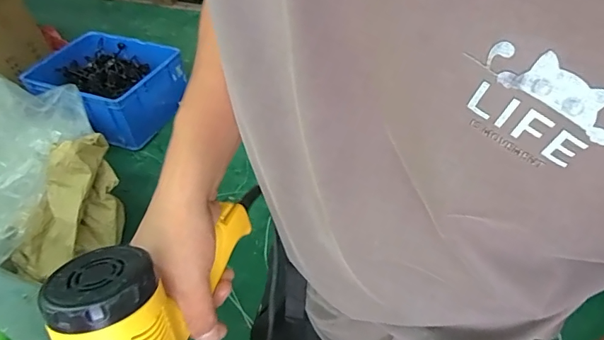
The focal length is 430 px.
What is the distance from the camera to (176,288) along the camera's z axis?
0.33m

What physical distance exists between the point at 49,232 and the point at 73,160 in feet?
0.84

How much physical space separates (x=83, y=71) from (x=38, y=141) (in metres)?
0.56

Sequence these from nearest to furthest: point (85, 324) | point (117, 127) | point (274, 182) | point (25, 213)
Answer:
point (85, 324) → point (274, 182) → point (25, 213) → point (117, 127)

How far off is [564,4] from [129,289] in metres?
0.27

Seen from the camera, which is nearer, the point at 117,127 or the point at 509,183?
the point at 509,183

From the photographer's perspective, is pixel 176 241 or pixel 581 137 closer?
pixel 581 137

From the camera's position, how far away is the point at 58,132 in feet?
5.77

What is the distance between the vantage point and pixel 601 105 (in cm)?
14.2

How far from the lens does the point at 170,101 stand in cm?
203.9

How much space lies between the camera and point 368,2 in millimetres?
180

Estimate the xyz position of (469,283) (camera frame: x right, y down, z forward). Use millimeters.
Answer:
(109, 74, 273)

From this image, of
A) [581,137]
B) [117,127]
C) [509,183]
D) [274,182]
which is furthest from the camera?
[117,127]

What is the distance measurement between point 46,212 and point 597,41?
1629 mm

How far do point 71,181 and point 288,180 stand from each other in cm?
132.2

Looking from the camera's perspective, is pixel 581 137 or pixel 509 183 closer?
pixel 581 137

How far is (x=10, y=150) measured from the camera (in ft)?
5.80

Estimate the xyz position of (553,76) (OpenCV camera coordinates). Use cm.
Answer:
(8.8, -3.3, 14.6)

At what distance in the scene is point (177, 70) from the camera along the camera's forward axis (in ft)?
6.70

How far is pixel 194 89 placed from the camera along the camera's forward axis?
379 mm

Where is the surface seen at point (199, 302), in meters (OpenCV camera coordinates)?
(-0.080, 0.104, 0.335)

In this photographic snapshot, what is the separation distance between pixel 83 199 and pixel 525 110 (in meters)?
1.50

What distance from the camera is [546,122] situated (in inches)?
6.13
